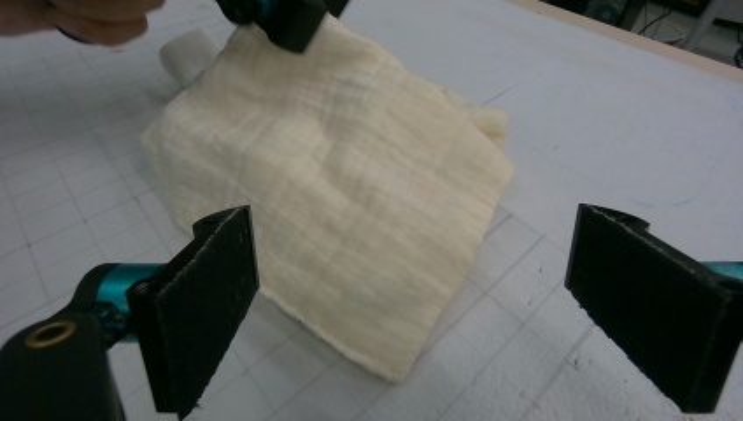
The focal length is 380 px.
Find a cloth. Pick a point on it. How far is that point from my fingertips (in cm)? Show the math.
Where the fingertips would meet: pixel (401, 232), depth ≈ 11.2 cm
Cloth: pixel (316, 135), depth ≈ 16.7 cm
Forward = object depth - fingertip depth = 16.7 - 11.2 = 5.5 cm
Right of the fingertips ≈ -3.3 cm
Down from the fingertips ≈ -3.9 cm
Distance = √(forward² + right² + down²) = √(5.5² + (-3.3)² + (-3.9)²) = 7.5 cm
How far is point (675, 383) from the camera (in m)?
0.069
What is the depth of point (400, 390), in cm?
13.8
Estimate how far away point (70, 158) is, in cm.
21.8
